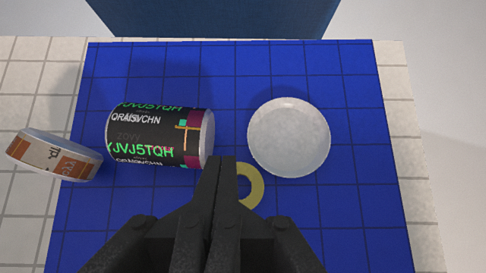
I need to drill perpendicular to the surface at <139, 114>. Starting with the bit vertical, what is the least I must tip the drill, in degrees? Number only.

22

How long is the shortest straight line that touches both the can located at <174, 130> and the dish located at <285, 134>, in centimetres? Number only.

4.5

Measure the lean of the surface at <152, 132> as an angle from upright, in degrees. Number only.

80

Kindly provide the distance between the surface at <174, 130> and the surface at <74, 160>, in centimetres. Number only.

11.2

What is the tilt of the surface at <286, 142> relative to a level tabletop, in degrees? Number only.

0

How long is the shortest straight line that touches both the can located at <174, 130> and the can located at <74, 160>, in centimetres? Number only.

1.9

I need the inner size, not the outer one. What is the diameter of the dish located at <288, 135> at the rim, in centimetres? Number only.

10.8

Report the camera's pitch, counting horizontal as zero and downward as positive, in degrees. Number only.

75

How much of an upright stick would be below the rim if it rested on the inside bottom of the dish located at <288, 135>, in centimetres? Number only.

1.4

